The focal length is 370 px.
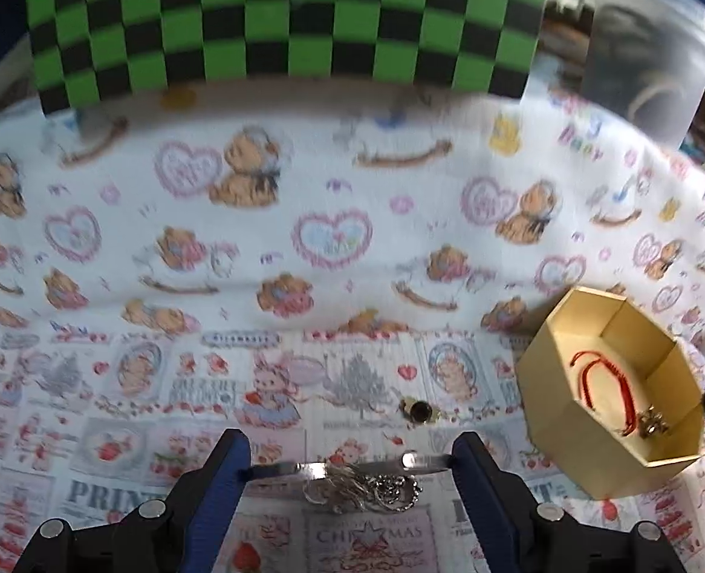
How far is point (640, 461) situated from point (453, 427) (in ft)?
0.311

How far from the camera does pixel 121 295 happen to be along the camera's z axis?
6.87 inches

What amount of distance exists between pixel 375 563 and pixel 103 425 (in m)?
0.143

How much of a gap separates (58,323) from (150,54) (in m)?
0.179

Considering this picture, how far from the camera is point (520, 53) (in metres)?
0.098

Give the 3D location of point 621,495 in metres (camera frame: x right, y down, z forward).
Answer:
(0.141, 0.101, 0.131)

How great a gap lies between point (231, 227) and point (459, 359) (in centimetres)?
13.9

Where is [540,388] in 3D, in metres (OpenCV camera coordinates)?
(0.095, 0.049, 0.164)

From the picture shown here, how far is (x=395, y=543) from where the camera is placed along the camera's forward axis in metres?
0.122

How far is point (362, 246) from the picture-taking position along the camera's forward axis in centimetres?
17.5

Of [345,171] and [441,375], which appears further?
[441,375]

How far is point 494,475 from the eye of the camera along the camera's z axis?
85 millimetres

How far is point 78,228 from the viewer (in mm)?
144

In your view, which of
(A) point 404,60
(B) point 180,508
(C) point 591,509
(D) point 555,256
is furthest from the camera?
(D) point 555,256

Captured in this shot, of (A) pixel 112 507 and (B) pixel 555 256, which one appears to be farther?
(B) pixel 555 256

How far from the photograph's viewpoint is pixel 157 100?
116mm

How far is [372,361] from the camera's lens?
19.3cm

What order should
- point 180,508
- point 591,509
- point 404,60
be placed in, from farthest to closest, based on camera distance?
point 591,509, point 404,60, point 180,508

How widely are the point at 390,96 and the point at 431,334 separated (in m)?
0.135

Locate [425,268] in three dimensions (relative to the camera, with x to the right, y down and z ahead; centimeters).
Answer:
(3.7, -0.9, 18.7)

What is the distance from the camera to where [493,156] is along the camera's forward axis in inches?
5.74

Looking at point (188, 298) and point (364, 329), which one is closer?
point (188, 298)

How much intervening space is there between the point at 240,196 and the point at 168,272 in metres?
0.056
